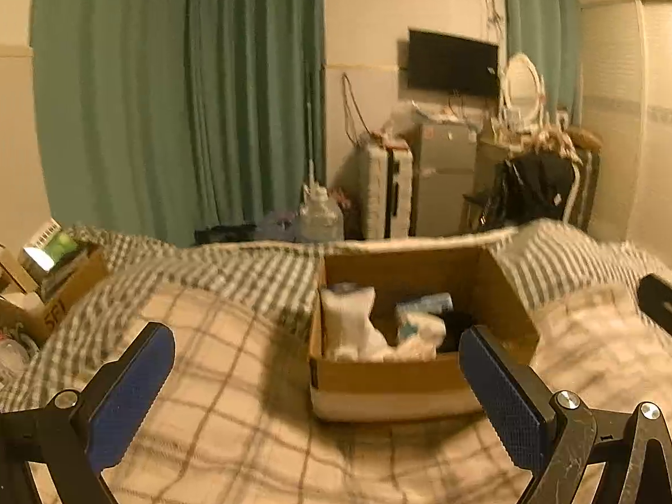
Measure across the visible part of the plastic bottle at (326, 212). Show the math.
Real span ≈ 22.1 cm
Endpoints: (299, 214), (341, 212)
Span in pixels = √((341 - 299)² + (214 - 212)²) = 42 px
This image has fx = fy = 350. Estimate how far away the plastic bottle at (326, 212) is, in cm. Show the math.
Depth = focal length · real span / span in pixels = 350 · 22.1 / 42 = 184.2 cm
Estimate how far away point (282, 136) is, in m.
2.298
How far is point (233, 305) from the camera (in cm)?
40.0
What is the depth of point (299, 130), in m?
2.282
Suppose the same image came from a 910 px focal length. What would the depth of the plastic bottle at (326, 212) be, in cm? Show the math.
Depth = focal length · real span / span in pixels = 910 · 22.1 / 42 = 478.8 cm
